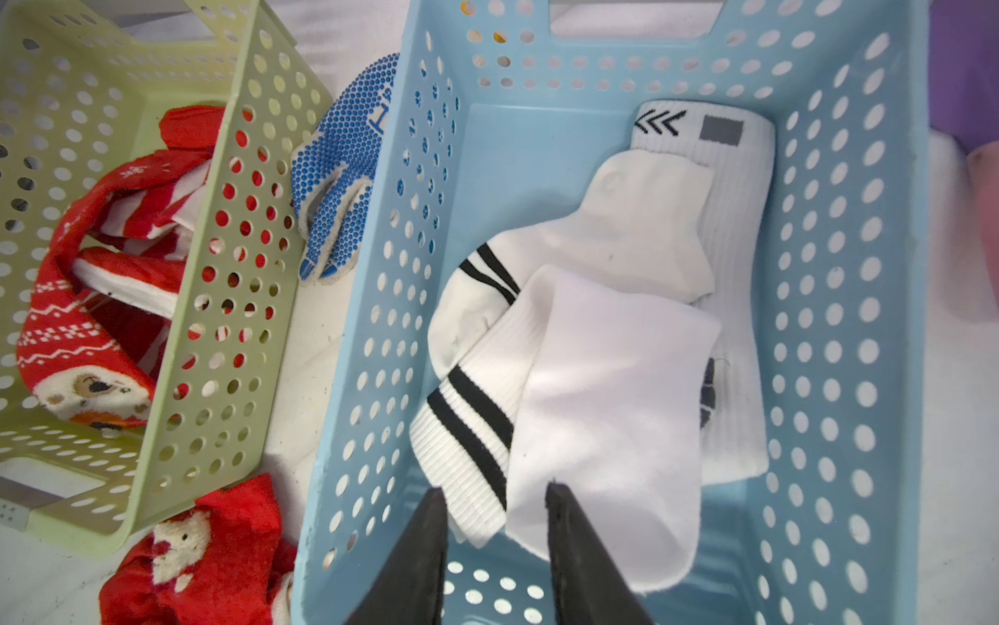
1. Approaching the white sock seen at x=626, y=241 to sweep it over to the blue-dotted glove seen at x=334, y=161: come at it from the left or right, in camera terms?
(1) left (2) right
(2) right
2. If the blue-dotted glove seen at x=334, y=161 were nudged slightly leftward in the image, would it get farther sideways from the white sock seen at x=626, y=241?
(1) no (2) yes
(2) yes
